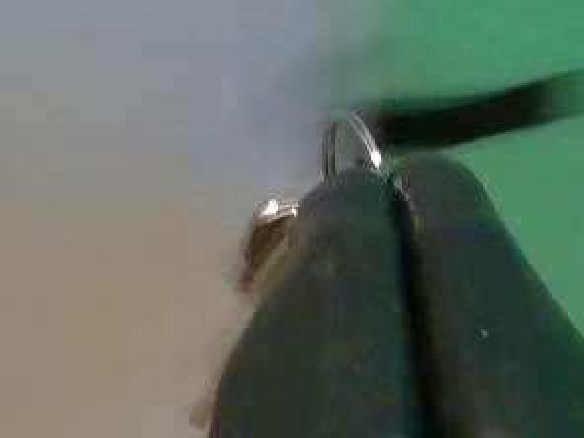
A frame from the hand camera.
**Question:** Say the depth of the surface at (x=458, y=322). Roughly is fine.
**Answer:** 7 centimetres

**Question:** Say the depth of the surface at (x=462, y=285). Roughly is fine.
**Answer:** 7 centimetres

**Question:** Say the depth of the surface at (x=312, y=257). Roughly is fine.
**Answer:** 7 centimetres

